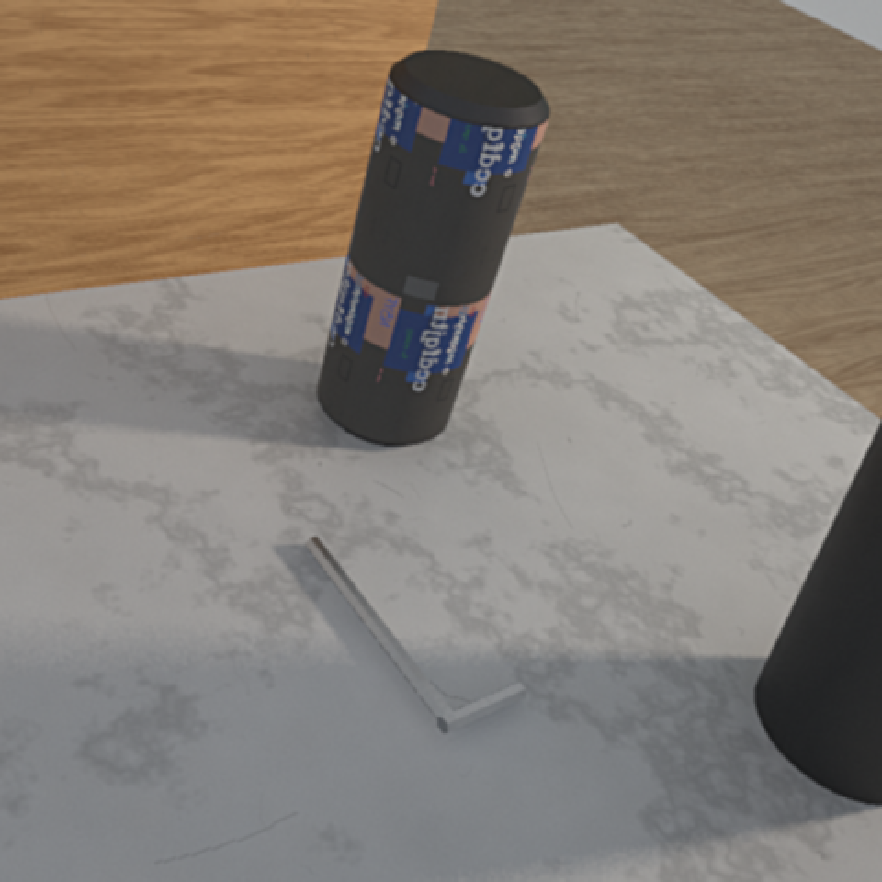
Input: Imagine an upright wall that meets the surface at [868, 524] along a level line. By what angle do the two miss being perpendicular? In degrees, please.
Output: 84 degrees
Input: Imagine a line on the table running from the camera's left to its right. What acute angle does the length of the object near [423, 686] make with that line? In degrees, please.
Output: 53 degrees
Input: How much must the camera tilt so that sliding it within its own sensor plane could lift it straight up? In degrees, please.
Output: 36 degrees
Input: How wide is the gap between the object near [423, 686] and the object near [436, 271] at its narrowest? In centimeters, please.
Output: 6cm
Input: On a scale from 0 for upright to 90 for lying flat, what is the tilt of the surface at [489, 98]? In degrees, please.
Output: 89 degrees
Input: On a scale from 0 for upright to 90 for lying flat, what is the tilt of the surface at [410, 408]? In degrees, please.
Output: 0 degrees
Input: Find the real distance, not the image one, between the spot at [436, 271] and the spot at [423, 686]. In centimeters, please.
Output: 13cm
